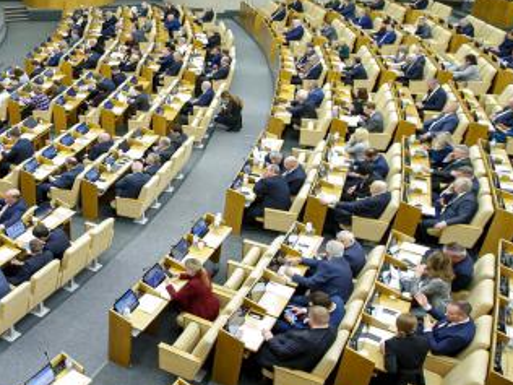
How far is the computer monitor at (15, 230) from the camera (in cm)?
702.5
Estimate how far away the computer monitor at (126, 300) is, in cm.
568.9
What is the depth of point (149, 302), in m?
5.857
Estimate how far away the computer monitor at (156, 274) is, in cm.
611.3
